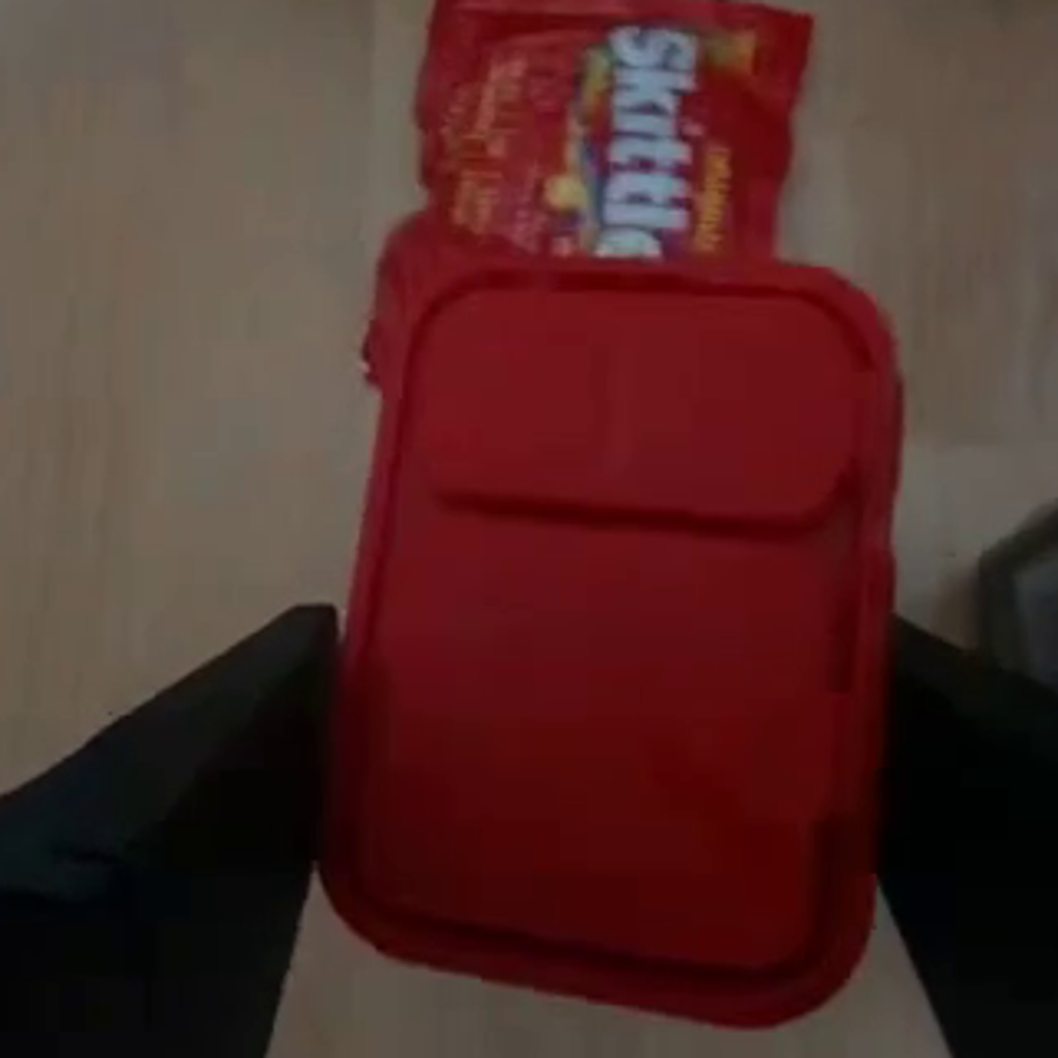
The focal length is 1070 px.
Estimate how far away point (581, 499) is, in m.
0.092
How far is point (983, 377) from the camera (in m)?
0.171
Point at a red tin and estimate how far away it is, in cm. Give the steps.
Position in the image: (617, 631)
Edges: (349, 616), (885, 652)
Size in pixels = √((885 − 349)² + (652 − 616)²) = 537 px
Physical size ≈ 4.6 cm
Distance from the camera = focal length × physical size ÷ size in pixels = 1070 × 4.6 ÷ 537 = 9.2 cm
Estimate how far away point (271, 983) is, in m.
0.087
